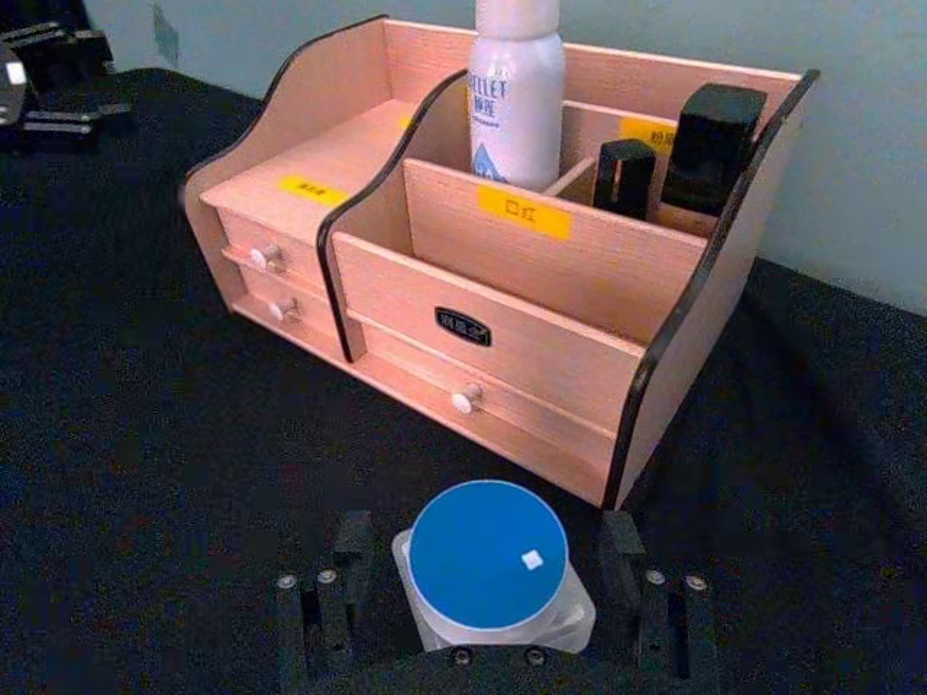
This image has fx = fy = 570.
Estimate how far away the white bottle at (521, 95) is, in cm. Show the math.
True size: about 4.2 cm
Opposite edges: (470, 95), (562, 95)
Size in the image = 562 - 470 = 92 px
Distance from the camera = focal length * true size / size in the image = 570 * 4.2 / 92 = 26.0 cm
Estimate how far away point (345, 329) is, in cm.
31.1
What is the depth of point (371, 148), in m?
0.364
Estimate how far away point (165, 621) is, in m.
0.235
